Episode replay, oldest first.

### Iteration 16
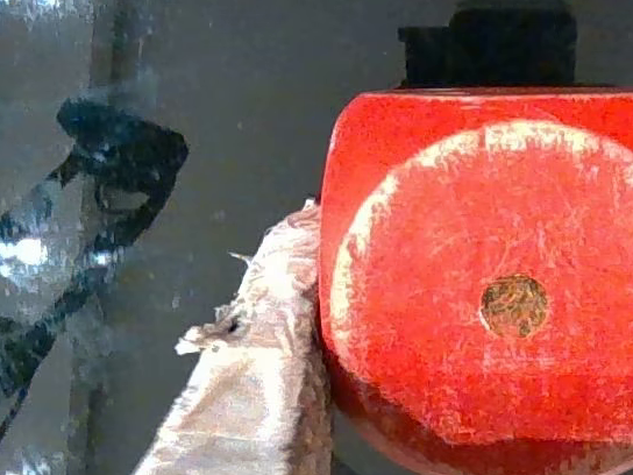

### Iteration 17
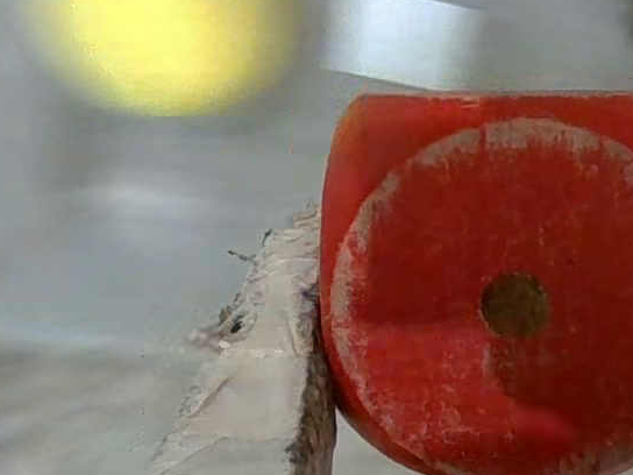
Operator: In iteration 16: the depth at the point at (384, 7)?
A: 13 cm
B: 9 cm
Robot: A
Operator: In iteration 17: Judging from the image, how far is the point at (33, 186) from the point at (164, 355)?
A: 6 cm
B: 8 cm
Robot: B
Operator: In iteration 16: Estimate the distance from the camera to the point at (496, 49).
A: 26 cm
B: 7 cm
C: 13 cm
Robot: C
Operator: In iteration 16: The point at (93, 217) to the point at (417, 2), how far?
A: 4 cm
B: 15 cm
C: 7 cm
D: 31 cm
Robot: C
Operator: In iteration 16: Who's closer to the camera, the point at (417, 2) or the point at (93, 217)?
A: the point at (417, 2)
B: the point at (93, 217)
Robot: A
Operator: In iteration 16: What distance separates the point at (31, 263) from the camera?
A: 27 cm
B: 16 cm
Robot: B
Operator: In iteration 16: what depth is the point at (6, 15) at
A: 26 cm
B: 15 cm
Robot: B
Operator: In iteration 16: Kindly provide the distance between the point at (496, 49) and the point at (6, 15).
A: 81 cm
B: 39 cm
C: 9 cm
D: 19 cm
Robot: C
